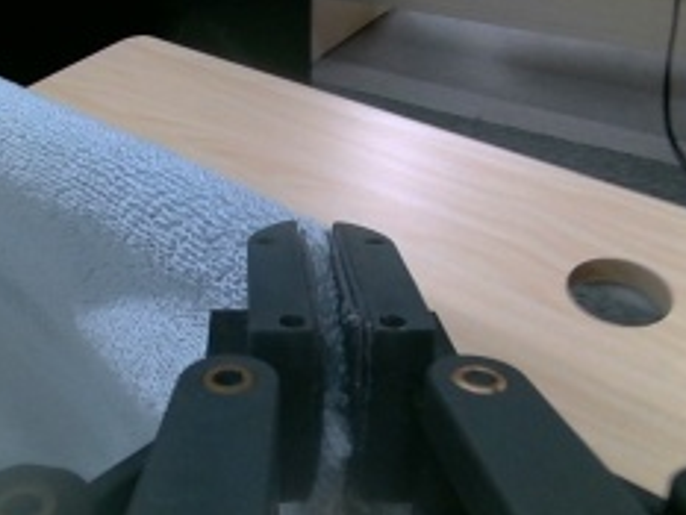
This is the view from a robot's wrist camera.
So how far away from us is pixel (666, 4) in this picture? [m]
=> Approximately 1.293 metres.
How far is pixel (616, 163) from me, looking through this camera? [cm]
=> Close to 151.4 centimetres.
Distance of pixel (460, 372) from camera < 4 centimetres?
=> no
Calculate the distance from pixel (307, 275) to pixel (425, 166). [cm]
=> 37.3 centimetres
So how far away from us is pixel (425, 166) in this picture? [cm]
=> About 45.4 centimetres from the camera.
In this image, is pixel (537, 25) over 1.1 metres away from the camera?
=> yes
